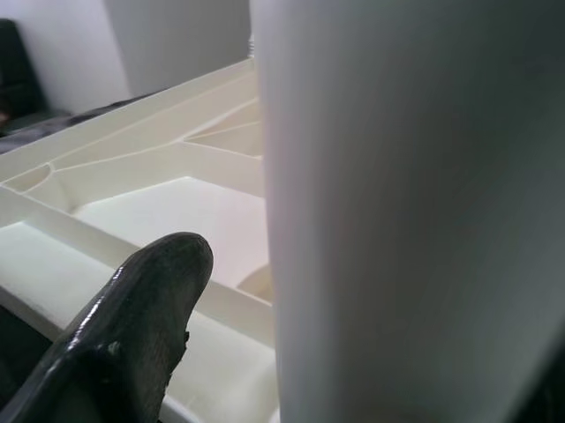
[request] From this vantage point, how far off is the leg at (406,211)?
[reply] ~5.8 centimeters
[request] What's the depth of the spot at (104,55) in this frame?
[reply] ~84.2 centimeters
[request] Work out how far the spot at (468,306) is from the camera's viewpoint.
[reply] ~7.0 centimeters
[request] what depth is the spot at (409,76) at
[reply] ~5.1 centimeters
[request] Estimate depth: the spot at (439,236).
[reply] ~6.4 centimeters
